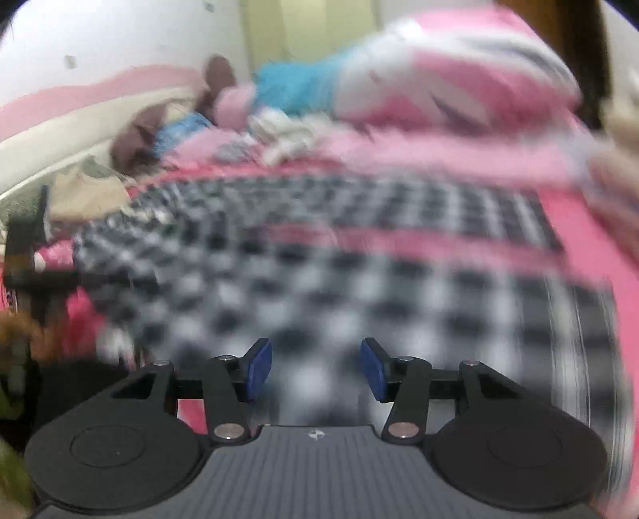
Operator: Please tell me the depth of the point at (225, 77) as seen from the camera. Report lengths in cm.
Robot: 105.0 cm.
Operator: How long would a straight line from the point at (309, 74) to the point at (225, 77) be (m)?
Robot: 0.544 m.
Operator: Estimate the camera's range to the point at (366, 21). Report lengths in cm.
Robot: 151.7 cm.
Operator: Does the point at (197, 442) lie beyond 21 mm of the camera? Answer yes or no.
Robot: Yes.
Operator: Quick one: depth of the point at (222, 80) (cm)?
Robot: 105.7 cm.
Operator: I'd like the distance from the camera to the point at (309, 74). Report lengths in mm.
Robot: 755 mm.
